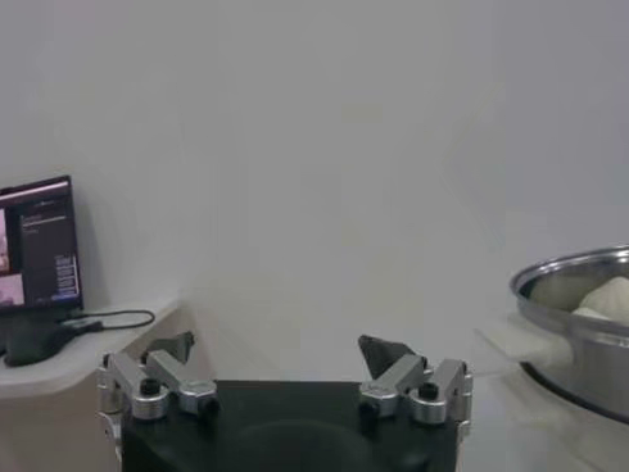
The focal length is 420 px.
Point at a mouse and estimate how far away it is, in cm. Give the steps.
Pixel: (35, 343)
Opposite edges: (6, 352), (76, 329)
Apparent size = sqrt((76 - 6)^2 + (352 - 329)^2) = 74 px
Real size: about 9.8 cm
Distance from the camera = focal length * real size / apparent size = 420 * 9.8 / 74 = 55.6 cm
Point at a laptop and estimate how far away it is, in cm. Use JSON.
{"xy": [0, 263], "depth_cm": 83.1}
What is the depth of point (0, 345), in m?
0.591
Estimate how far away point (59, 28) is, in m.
0.813
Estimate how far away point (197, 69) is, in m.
0.761
